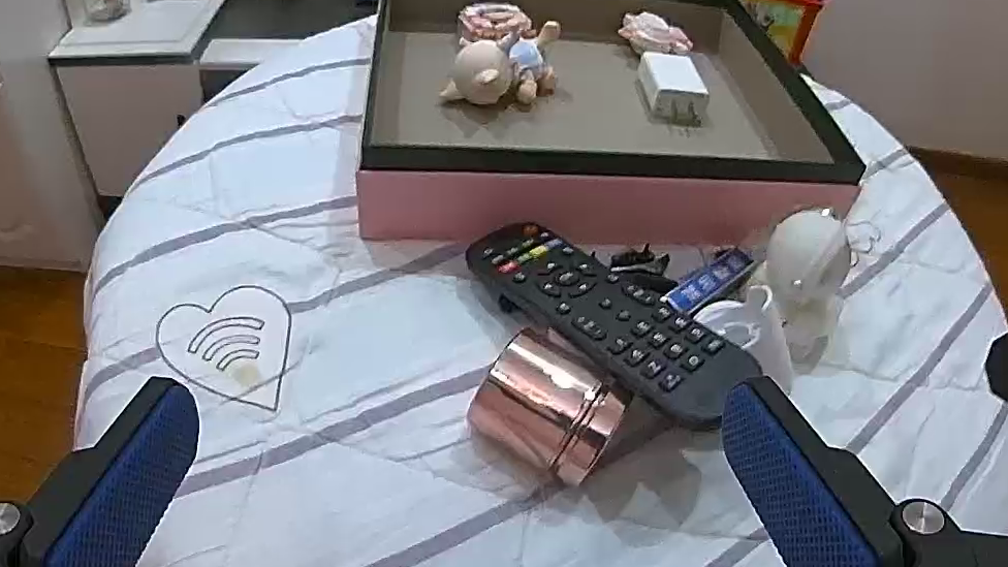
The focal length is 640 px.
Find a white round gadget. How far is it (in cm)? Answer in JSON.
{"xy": [805, 260], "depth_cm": 25.9}
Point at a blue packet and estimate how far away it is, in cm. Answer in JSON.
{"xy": [714, 280], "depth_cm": 29.7}
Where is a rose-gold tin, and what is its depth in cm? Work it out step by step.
Pixel: (554, 417)
Opposite edges: (518, 458), (580, 361)
Apparent size = sqrt((580 - 518)^2 + (458 - 361)^2) = 115 px
Physical size: about 4.3 cm
Depth = focal length * physical size / apparent size = 640 * 4.3 / 115 = 23.9 cm
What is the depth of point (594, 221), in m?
0.32
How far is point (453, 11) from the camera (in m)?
0.48
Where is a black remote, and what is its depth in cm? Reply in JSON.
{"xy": [613, 320], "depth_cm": 24.7}
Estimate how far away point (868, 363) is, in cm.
27.7
